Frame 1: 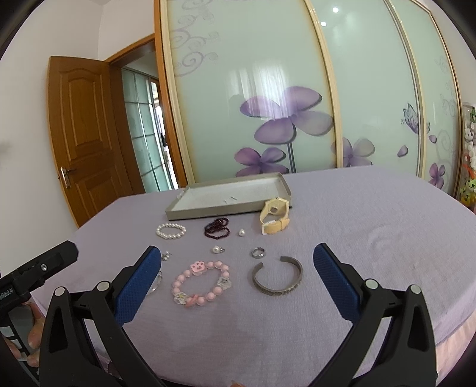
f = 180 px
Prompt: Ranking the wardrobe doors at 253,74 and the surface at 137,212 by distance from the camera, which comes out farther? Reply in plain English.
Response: That would be the wardrobe doors at 253,74.

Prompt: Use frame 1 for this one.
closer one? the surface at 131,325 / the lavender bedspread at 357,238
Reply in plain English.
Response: Closer: the surface at 131,325

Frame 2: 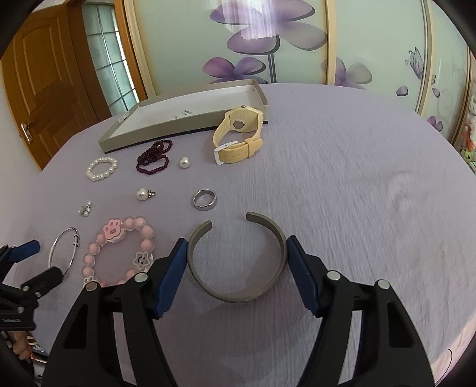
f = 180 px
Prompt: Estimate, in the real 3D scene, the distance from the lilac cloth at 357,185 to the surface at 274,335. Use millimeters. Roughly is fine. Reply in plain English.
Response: Best guess: 154 millimeters.

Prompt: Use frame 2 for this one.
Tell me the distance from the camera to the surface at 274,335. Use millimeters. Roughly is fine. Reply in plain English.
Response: The surface at 274,335 sits about 85 millimeters away.

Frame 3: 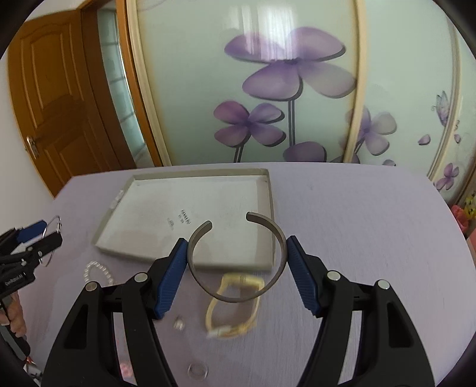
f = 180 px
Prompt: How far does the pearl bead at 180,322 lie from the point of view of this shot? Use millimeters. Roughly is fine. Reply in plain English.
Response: About 171 millimeters from the camera.

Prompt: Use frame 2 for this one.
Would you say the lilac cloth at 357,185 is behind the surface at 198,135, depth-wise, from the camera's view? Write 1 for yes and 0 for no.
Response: 0

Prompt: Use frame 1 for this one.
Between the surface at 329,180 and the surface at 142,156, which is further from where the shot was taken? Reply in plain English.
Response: The surface at 142,156 sits farther back.

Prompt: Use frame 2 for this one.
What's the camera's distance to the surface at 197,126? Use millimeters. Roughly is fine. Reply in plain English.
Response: That's 250 millimeters.

